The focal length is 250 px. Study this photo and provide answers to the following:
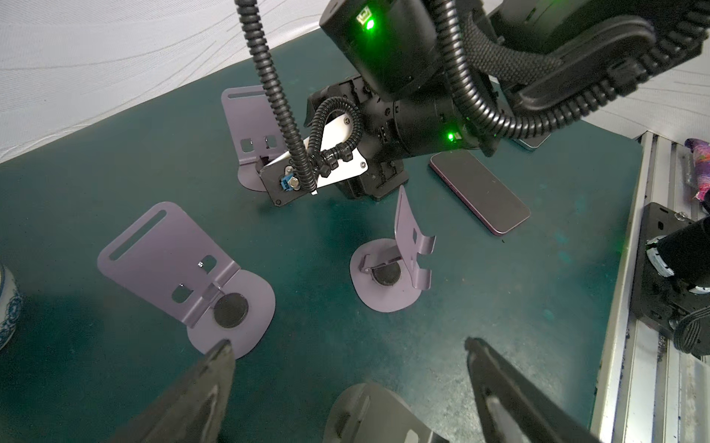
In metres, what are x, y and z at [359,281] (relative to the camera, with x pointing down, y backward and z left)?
(0.064, -0.290, -0.005)

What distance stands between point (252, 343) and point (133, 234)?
142 mm

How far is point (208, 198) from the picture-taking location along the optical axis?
0.334 meters

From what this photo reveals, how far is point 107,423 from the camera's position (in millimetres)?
211

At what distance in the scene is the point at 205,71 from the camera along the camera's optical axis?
492mm

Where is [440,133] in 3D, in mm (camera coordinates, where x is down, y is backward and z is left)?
(-58, -175, -59)

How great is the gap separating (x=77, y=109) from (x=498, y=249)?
2.151 ft

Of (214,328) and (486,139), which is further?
(214,328)

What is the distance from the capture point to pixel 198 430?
7.8cm

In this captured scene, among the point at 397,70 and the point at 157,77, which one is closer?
the point at 397,70

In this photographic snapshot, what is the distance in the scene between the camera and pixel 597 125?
522 millimetres

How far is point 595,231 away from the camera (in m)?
0.354

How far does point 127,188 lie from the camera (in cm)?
33.2

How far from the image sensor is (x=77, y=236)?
11.51 inches

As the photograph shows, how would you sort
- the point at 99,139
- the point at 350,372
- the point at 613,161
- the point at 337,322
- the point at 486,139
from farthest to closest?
the point at 613,161 → the point at 99,139 → the point at 337,322 → the point at 350,372 → the point at 486,139

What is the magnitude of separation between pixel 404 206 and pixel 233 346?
0.208 metres

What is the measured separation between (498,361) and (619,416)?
0.955ft
